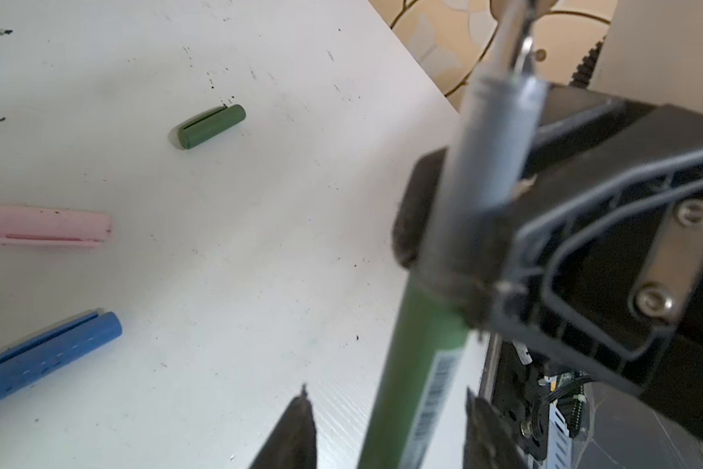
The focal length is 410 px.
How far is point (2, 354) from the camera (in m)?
0.18
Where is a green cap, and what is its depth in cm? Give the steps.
Location: (210, 127)
Opposite edges: (177, 141), (241, 106)
Apparent size = √((241 - 177)² + (141 - 106)²) = 73 px
Physical size ≈ 5.5 cm
Distance from the camera = focal length × physical size / apparent size = 410 × 5.5 / 73 = 30.9 cm
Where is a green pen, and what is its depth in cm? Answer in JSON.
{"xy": [416, 380], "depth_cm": 6.3}
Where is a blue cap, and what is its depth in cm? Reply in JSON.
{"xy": [41, 362], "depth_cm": 17.9}
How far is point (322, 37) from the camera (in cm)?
46.3
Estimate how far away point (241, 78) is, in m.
0.35
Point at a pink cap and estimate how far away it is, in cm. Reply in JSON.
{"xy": [38, 225], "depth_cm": 20.7}
